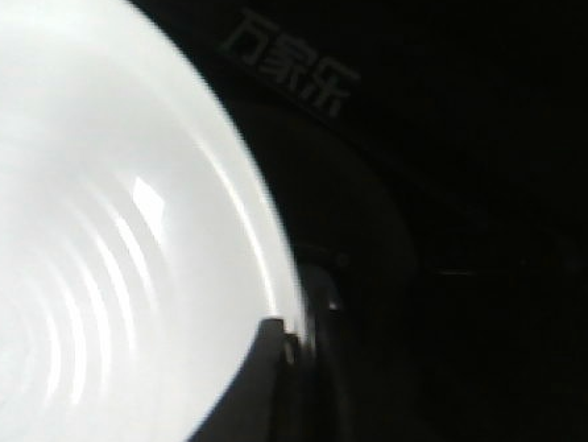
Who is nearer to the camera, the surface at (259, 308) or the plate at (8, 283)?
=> The surface at (259, 308)
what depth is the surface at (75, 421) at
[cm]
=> 16.0 cm
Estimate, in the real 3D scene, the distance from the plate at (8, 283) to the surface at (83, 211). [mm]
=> 28 mm
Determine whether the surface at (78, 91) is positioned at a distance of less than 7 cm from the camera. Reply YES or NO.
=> NO
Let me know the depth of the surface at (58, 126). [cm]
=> 15.9 cm
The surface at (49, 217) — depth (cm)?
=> 16.1 cm
